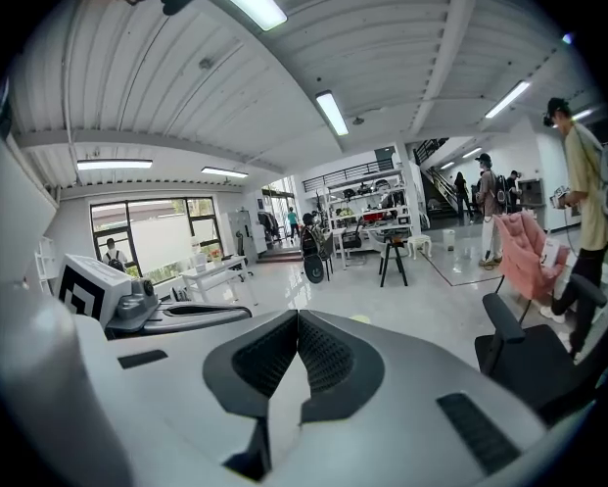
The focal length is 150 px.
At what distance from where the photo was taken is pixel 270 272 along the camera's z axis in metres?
3.66

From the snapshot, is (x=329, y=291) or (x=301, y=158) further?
(x=301, y=158)

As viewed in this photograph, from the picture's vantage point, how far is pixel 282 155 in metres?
3.43

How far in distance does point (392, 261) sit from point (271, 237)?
4.27 metres

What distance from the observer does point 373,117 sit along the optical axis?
223.9cm

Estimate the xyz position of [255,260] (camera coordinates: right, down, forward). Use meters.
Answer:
(-1.734, 0.594, 5.074)

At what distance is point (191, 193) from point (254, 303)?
3.85 meters

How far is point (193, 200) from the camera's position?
3.82 metres

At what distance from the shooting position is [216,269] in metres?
1.62

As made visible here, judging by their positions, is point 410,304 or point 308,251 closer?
point 410,304

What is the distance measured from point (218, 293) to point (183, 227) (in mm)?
2417

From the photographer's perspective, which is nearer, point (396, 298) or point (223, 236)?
point (396, 298)

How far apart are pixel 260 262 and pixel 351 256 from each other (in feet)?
9.86

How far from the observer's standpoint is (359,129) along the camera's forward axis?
272.0cm

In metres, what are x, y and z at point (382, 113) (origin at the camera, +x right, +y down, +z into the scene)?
(1.533, -2.519, 2.102)

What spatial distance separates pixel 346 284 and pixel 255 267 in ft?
10.42

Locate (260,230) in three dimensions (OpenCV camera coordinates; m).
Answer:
(-1.600, -0.472, 5.346)

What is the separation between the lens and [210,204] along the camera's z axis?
4.39m

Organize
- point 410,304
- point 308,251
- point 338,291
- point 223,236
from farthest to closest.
point 223,236, point 308,251, point 338,291, point 410,304

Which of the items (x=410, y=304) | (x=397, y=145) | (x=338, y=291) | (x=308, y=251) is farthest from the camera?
(x=397, y=145)

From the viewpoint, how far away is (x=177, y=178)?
2914 mm

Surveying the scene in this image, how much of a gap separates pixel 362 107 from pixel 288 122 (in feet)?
4.43

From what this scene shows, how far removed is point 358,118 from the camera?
182.3cm
